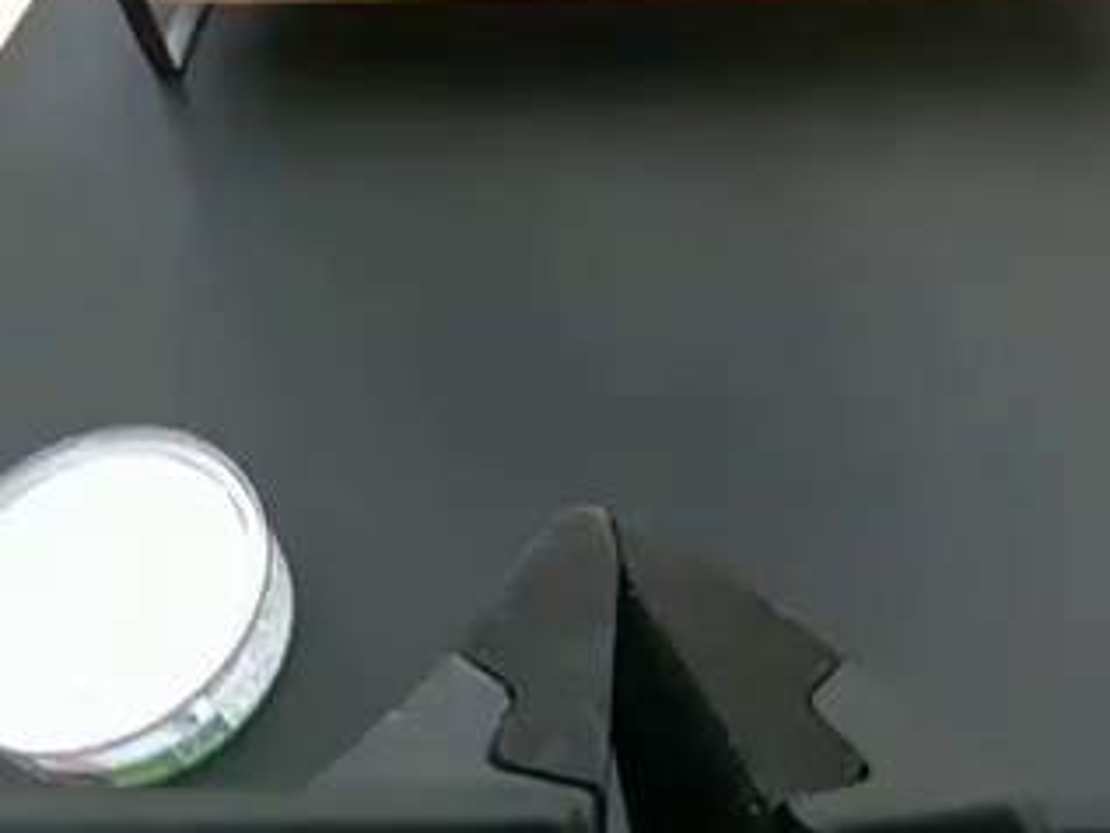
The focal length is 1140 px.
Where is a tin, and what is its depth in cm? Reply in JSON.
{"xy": [103, 628], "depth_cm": 26.6}
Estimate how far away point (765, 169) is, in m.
0.385
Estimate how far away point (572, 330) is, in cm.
35.1
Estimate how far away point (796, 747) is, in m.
0.063
